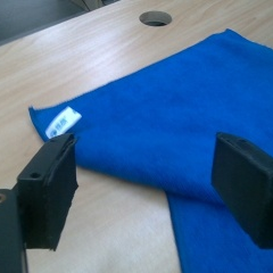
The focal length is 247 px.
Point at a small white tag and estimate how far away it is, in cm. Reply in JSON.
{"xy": [64, 121], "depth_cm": 22.0}
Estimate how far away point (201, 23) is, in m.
0.36
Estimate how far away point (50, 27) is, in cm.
35.9
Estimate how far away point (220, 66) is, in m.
0.29
